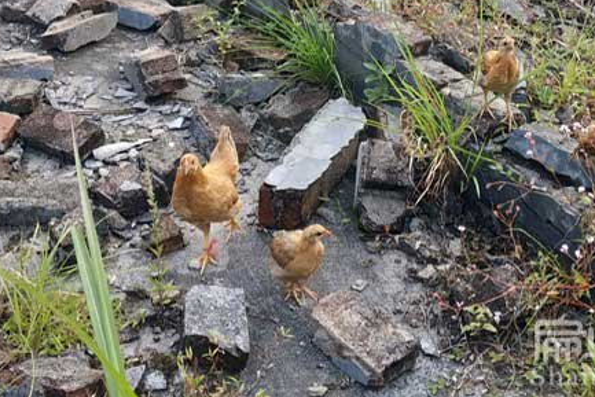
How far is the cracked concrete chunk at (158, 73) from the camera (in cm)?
459.0
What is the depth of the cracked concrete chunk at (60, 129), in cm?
421.3
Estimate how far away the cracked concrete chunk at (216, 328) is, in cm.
326.2
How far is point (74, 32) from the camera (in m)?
4.992
